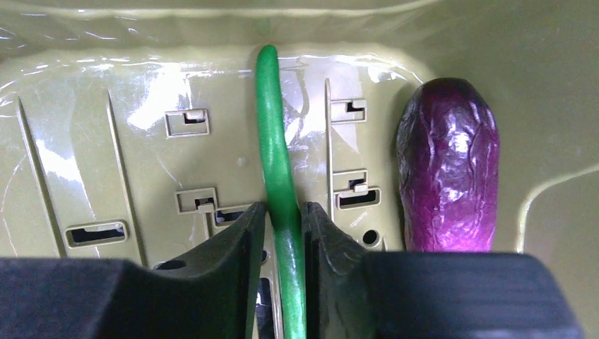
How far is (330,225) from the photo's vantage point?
0.350 ft

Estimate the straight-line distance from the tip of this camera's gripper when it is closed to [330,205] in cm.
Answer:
2.5

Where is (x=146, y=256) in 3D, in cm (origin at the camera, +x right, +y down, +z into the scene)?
(-7.3, 4.0, 14.5)

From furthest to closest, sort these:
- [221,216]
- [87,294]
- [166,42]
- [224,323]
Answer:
[221,216] → [166,42] → [224,323] → [87,294]

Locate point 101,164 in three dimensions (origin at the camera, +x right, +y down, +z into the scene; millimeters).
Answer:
(-86, -3, 131)

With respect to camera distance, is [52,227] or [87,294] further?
[52,227]

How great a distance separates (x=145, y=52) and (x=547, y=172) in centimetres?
16.2

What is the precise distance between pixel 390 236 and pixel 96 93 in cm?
15.6

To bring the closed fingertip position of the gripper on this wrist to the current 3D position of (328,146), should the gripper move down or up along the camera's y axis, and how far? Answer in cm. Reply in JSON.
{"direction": "up", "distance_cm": 3.0}

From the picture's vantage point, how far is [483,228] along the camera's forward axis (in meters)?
0.13

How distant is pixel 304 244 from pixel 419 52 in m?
0.10

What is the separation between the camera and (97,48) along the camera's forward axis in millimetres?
119

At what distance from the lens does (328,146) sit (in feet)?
0.49

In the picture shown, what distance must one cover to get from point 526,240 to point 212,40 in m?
0.15

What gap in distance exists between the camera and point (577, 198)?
0.10 meters

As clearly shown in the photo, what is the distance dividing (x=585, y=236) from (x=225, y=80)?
5.84 inches

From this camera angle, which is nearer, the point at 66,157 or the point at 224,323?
the point at 224,323

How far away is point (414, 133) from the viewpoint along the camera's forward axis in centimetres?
12.7

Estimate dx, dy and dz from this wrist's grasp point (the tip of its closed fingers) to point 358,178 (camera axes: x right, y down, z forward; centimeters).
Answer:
(3.8, -1.4, 0.7)

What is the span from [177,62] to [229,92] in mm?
24

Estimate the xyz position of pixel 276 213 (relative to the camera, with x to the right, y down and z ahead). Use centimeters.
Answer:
(-1.0, 1.8, 13.8)

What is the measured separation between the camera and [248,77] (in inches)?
5.38

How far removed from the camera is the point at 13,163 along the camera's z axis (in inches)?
4.86

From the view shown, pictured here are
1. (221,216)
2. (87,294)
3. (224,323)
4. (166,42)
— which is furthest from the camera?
(221,216)

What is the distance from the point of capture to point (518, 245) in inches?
5.05

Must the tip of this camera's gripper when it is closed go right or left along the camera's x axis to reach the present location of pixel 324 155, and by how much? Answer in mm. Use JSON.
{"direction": "right", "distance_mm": 20}
